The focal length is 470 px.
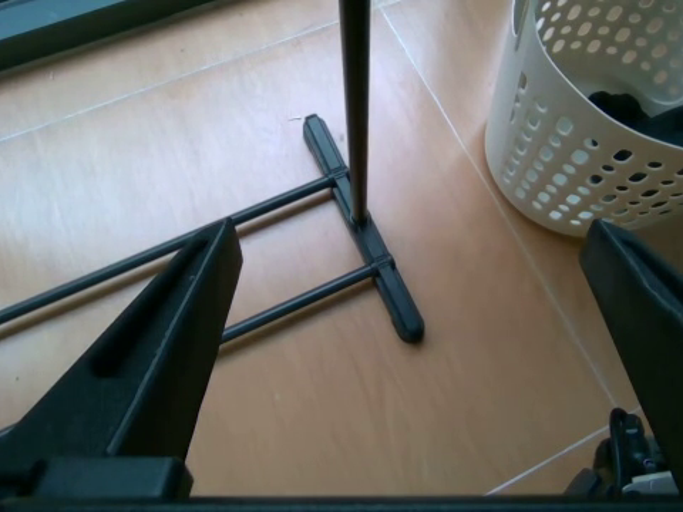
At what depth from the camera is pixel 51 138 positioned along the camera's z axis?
87.2 cm

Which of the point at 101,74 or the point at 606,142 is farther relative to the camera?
the point at 101,74

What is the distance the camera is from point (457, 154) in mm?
837

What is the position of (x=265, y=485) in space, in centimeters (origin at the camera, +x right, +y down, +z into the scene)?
(-10.8, 32.9, 67.2)

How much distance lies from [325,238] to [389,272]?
12.9 cm

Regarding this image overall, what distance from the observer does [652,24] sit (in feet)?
2.298

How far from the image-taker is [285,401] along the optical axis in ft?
2.336

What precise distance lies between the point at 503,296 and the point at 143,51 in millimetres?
808

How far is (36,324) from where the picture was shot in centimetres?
76.5

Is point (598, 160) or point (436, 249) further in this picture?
point (436, 249)

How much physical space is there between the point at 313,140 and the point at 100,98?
1.353 feet

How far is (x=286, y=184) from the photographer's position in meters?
0.825

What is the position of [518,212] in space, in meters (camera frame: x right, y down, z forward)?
(0.312, -0.077, 0.795)

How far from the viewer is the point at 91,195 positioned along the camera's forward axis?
836 mm

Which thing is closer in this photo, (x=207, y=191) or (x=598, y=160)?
(x=598, y=160)

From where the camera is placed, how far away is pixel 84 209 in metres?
0.828

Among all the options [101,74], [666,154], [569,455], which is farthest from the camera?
[101,74]

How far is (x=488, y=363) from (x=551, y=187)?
0.936 ft

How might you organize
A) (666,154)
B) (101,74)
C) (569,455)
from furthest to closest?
(101,74) → (569,455) → (666,154)

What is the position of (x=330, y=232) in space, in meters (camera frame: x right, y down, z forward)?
(-0.017, -0.040, 0.797)

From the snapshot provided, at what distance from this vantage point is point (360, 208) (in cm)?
70.5

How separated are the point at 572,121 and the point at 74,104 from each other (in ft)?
2.791

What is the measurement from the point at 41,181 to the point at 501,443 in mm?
878
